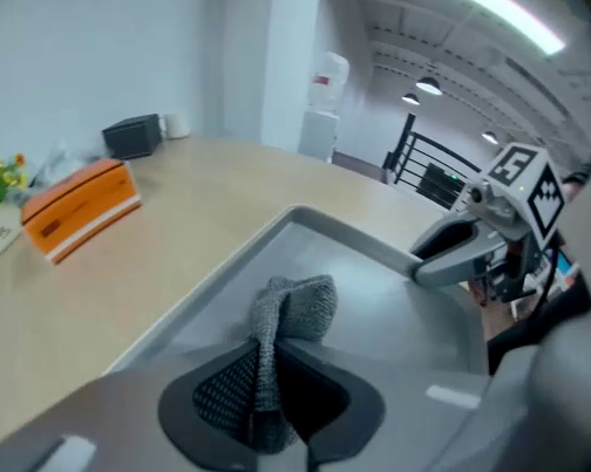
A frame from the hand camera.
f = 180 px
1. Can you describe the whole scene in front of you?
I'm at a light wooden table with a grey tray on it, and a grey knitted item is at my gripper's jaws. An orange box with a tissue sticking out, a dark box and some yellow flowers are off to the left, while another gripper with black-and-white markers is on the right. Behind the table are white walls, a water dispenser, a black railing and hanging lamps.
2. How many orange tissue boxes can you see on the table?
Just one.
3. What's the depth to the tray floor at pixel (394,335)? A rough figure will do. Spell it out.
thirteen centimetres
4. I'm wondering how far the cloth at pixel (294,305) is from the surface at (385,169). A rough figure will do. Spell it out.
four hundred thirty centimetres
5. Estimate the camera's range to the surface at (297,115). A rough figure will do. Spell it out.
one hundred thirteen centimetres
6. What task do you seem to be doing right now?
I seem to be handling a grey knitted cloth over a tray with my gripper.
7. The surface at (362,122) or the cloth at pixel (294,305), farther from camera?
the surface at (362,122)
